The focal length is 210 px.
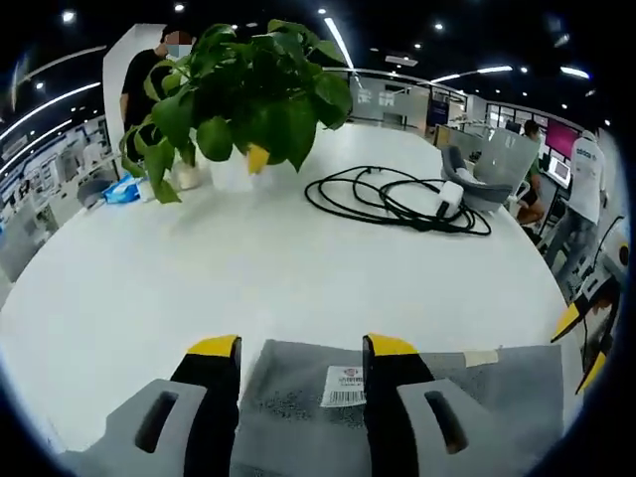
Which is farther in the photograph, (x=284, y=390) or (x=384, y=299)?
(x=384, y=299)

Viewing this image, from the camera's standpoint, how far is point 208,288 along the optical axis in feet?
0.593

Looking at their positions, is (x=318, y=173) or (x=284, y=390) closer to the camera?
(x=284, y=390)

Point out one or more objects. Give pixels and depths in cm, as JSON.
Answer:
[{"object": "white barcode label", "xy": [345, 386], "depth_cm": 11.5}, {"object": "white pot", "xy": [233, 177], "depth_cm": 34.6}, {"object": "white table", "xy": [248, 268], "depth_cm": 20.4}, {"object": "white adapter", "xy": [451, 193], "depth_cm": 27.6}, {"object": "grey towel", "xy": [294, 402], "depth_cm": 10.6}]

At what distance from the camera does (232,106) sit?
0.214 m

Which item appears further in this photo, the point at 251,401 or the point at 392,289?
the point at 392,289

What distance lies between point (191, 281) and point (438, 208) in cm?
34.0

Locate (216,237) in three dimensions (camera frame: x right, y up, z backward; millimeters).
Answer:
(-119, 6, -246)

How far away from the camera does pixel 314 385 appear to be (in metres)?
0.116

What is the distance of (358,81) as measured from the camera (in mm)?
4773

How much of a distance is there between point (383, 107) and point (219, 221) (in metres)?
6.604

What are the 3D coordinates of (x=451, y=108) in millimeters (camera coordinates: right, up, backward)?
(4215, 3969, -4285)

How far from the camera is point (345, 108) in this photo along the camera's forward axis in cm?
23.4

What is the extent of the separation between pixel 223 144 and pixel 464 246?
331 millimetres

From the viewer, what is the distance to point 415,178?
389mm

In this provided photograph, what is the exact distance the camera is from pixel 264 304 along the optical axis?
0.170 meters

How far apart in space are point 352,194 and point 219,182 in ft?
0.800

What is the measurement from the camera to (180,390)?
50 mm
